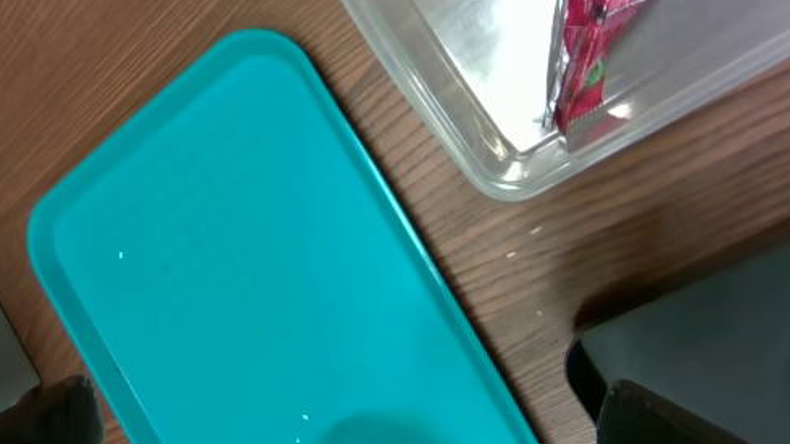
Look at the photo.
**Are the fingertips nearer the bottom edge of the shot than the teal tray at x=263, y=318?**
Yep

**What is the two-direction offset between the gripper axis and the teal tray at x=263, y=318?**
Left by 6.3 cm, then down by 15.9 cm

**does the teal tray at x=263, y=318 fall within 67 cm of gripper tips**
Yep

